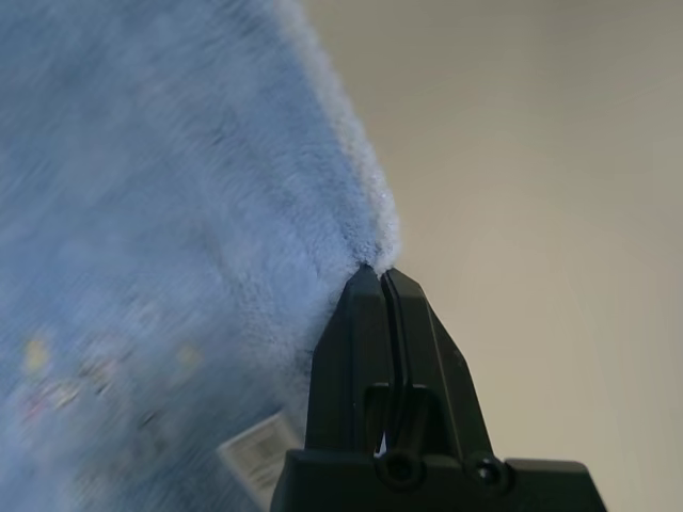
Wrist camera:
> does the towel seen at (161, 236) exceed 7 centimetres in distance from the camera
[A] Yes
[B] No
A
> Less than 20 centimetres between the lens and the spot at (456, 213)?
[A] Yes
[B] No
A
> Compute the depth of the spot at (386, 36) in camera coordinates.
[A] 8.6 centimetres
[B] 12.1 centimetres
B
